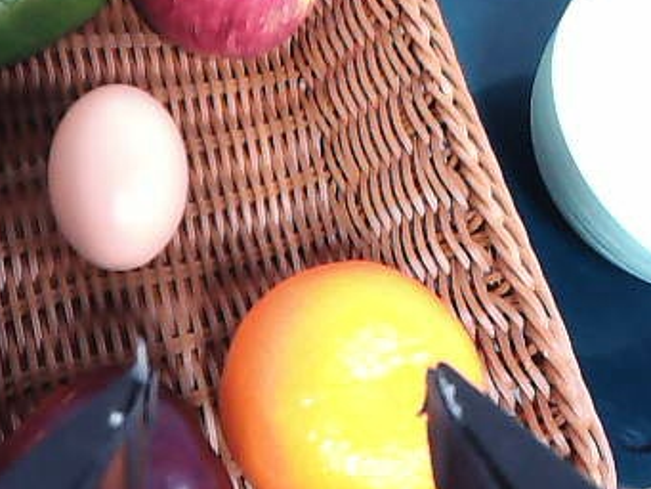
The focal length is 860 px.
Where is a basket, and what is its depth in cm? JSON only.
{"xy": [336, 146], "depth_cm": 32.2}
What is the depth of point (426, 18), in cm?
29.7
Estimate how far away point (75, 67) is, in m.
0.312
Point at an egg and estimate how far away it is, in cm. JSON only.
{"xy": [115, 176], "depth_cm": 25.9}
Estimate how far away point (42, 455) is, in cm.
9.9
